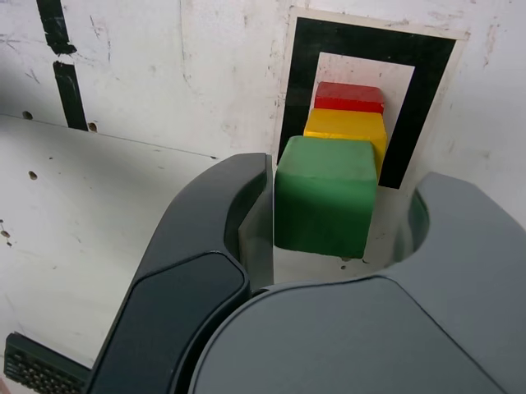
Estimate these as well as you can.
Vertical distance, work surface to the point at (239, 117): 0mm.
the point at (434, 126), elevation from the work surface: 0mm.
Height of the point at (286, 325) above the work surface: 195mm.
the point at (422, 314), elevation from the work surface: 189mm.
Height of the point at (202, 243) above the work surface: 175mm.
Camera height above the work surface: 232mm.
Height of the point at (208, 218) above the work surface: 166mm.
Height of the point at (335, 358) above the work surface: 199mm.
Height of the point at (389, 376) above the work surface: 201mm.
